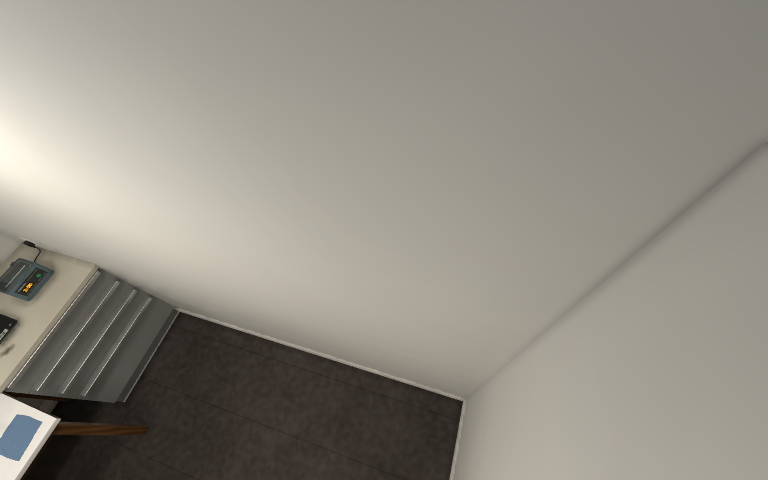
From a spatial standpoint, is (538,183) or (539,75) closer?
(539,75)

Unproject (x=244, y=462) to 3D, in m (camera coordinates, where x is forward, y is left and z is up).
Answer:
(2.137, 0.889, -1.417)

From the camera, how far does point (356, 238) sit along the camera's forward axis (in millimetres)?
632

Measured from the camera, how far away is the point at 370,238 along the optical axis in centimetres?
61.4

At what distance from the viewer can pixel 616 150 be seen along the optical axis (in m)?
0.311

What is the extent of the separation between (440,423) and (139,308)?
214.2 centimetres

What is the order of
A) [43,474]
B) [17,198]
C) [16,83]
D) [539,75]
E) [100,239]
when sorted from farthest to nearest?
1. [43,474]
2. [100,239]
3. [17,198]
4. [16,83]
5. [539,75]

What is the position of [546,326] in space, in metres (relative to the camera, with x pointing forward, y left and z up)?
(0.721, -0.349, -0.186)

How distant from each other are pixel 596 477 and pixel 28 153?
1225mm

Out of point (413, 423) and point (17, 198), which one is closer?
point (17, 198)

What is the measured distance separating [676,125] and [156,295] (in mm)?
2830

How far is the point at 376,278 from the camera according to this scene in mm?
780

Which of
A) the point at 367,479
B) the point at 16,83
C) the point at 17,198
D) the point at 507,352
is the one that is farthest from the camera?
the point at 367,479

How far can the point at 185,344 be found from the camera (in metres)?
2.572

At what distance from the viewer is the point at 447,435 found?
209.7 cm

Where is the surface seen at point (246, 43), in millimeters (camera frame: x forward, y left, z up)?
(332, 136, 194)

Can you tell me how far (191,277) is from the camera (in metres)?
1.430

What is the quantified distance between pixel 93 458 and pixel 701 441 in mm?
3222

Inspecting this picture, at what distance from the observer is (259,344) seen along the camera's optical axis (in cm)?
251.2

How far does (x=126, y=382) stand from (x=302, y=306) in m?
1.943

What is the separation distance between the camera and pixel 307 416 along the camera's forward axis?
2.233 m

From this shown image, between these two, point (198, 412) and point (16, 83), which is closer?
point (16, 83)

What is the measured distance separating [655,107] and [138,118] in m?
0.636
